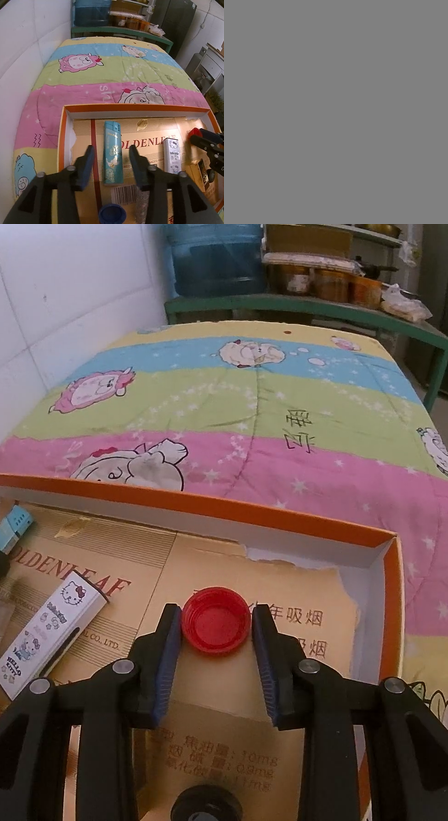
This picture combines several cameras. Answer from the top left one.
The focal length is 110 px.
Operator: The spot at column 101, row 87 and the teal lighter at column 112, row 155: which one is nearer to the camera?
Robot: teal lighter at column 112, row 155
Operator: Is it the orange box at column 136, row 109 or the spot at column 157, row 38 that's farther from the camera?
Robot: spot at column 157, row 38
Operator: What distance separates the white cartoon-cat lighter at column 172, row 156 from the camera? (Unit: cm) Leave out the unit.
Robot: 11.8
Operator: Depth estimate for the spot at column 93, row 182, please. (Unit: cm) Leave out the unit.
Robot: 10.1
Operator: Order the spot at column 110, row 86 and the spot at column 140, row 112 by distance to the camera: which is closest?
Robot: spot at column 140, row 112
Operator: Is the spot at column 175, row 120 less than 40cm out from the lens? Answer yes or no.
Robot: Yes
